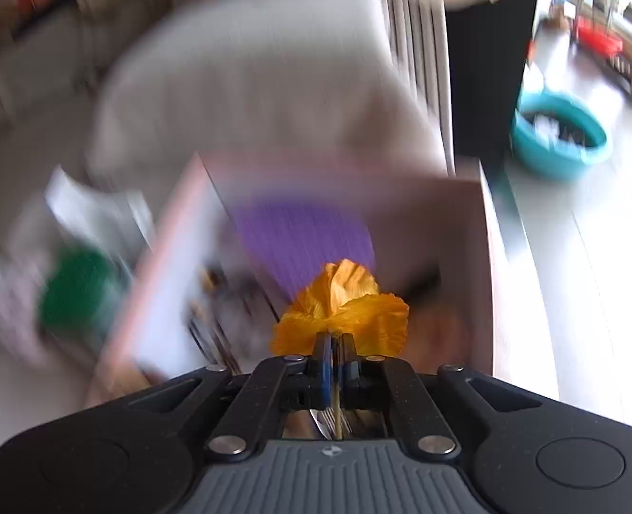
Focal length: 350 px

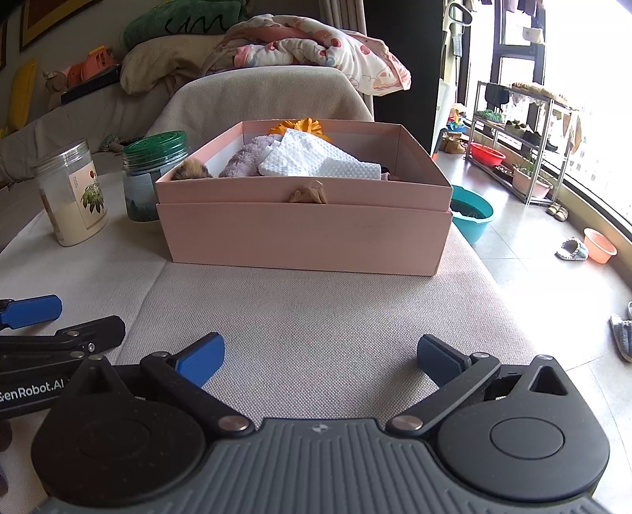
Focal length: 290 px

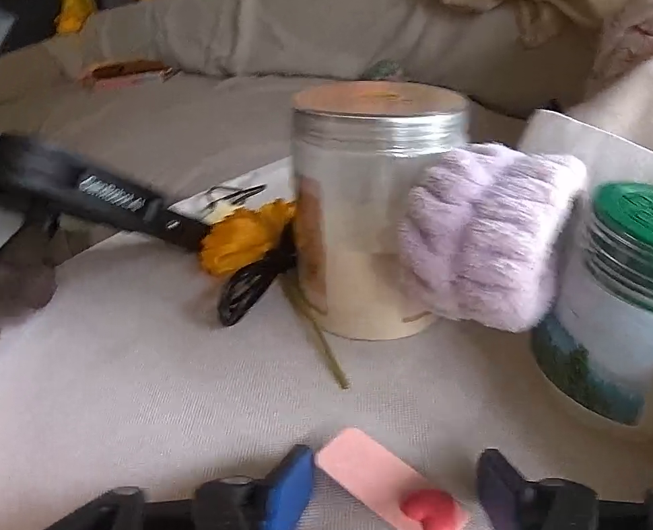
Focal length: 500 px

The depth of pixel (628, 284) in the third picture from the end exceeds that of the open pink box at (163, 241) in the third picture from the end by 52 cm.
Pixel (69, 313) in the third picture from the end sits 18 cm from the camera.
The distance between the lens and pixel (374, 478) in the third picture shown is 15 cm.
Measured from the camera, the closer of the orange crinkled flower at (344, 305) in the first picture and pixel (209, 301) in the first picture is the orange crinkled flower at (344, 305) in the first picture.
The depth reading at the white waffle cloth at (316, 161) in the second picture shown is 23 cm.
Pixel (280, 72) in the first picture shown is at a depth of 23 cm.
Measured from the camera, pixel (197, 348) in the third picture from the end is 25 cm away.
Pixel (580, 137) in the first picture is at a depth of 94 cm.
